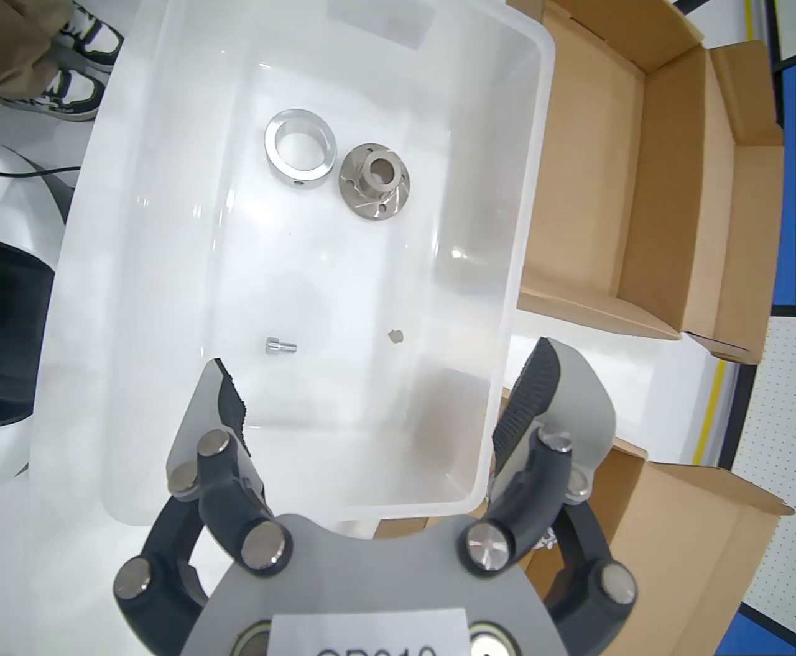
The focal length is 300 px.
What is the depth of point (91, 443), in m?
0.195
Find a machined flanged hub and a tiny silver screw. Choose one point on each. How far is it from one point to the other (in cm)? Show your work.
Machined flanged hub: at (376, 182), depth ≈ 22.0 cm
Tiny silver screw: at (280, 347), depth ≈ 23.0 cm
Difference in the image plane ≈ 14.4 cm
Depth difference = 23.0 - 22.0 = 1.0 cm
Distance = √(difference in the image plane² + depth difference²) = √(14.4² + 1.0²) = 14.4 cm
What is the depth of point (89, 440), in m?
0.195
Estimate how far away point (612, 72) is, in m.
0.312
